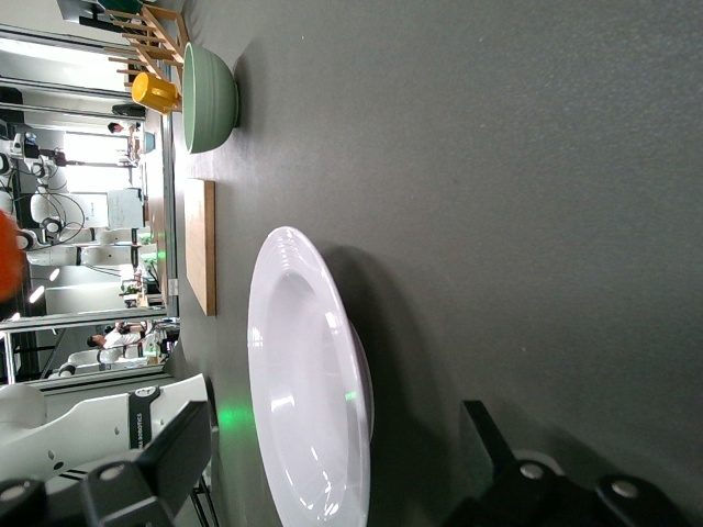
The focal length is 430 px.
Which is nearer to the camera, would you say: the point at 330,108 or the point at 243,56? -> The point at 330,108
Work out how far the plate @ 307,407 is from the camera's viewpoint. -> 32.3 centimetres
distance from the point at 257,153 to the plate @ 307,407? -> 27.7 centimetres
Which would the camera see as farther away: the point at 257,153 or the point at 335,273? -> The point at 257,153
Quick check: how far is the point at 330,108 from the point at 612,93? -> 20.2 centimetres
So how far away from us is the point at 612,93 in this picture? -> 12.2 centimetres
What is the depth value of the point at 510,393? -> 16.1 centimetres
